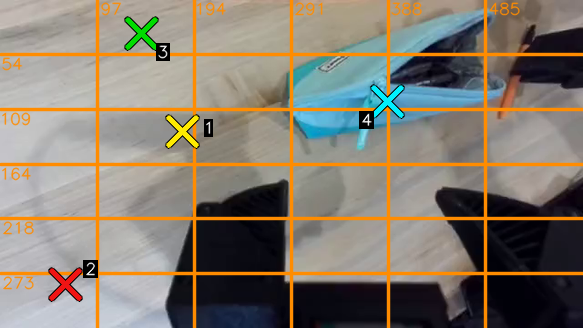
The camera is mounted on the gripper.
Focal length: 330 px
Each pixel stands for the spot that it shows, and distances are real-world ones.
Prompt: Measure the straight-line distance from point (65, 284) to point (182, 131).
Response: 7 in

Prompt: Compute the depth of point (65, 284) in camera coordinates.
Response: 12 in

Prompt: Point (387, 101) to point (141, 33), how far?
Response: 10 in

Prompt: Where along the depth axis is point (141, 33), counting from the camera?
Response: 12 in

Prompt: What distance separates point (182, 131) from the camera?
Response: 13 in

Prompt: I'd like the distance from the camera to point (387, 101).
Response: 13 in

